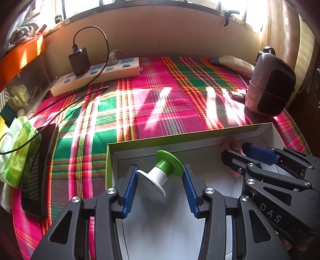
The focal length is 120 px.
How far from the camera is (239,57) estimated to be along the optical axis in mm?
385

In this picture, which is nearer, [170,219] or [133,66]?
[170,219]

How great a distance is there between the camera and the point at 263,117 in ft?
0.641

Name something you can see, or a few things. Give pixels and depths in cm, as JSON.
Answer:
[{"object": "white box", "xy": [199, 140], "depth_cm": 13.3}, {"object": "power strip", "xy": [115, 75], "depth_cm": 24.2}]

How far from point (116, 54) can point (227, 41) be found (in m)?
0.425

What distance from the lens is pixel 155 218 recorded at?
0.338 feet

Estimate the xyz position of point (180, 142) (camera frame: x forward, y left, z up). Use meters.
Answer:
(0.129, -0.021, -0.006)

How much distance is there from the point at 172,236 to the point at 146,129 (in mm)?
134

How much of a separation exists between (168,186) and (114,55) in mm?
318

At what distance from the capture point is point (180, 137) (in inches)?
4.88

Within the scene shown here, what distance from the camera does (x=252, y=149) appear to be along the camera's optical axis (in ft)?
0.421

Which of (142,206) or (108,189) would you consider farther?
(142,206)

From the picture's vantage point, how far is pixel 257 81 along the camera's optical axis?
5.96 inches

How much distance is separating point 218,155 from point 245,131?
0.052 meters

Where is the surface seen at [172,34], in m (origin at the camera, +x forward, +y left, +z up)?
(0.313, -0.041, 0.341)

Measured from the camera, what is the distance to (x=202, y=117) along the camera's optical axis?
184 millimetres

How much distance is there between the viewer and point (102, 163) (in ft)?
0.449

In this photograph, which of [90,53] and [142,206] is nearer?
[142,206]
